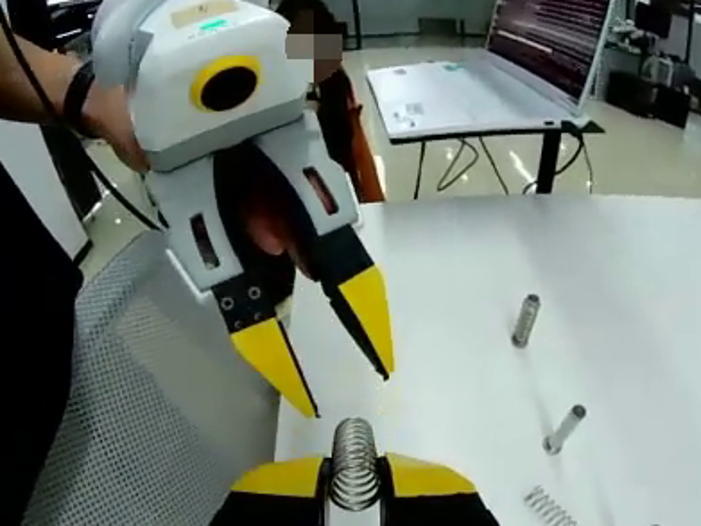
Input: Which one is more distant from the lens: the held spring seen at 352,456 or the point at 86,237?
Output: The point at 86,237.
